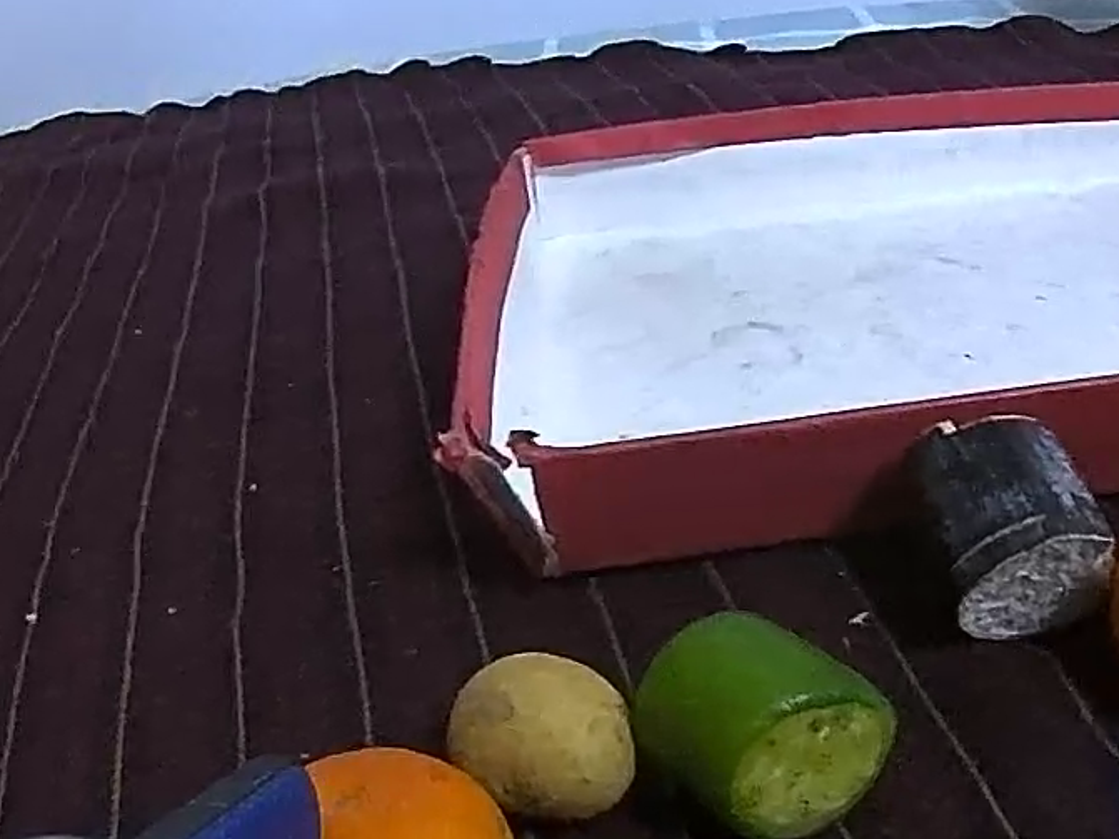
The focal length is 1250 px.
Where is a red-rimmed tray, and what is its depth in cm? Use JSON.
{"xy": [712, 332], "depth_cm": 33.6}
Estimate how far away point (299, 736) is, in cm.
21.5
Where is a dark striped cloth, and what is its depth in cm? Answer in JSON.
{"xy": [45, 506], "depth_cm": 28.8}
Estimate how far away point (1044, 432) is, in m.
0.22
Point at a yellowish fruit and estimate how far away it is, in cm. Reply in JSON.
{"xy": [536, 724], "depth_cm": 18.5}
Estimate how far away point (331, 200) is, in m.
0.47
